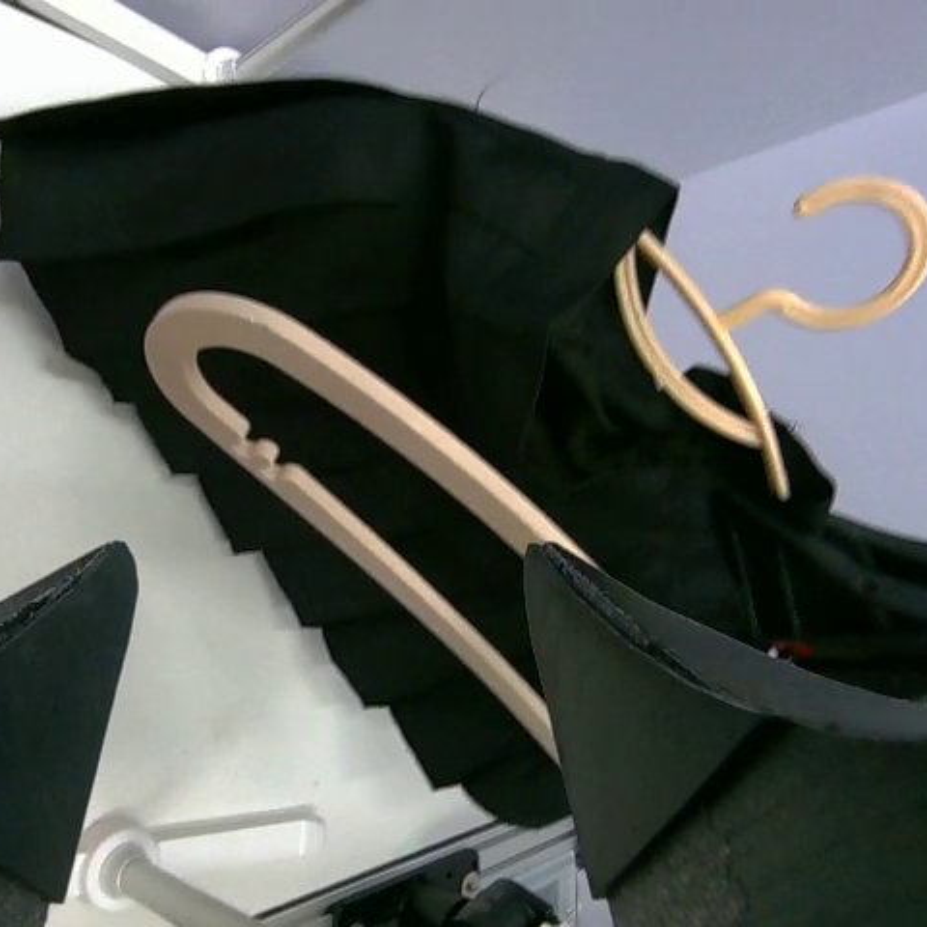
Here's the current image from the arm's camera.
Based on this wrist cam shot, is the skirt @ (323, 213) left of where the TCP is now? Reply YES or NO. YES
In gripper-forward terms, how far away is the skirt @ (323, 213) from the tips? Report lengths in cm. About 20.7 centimeters along the axis.
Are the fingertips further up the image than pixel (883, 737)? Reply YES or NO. YES.
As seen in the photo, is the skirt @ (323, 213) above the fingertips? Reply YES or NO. YES.
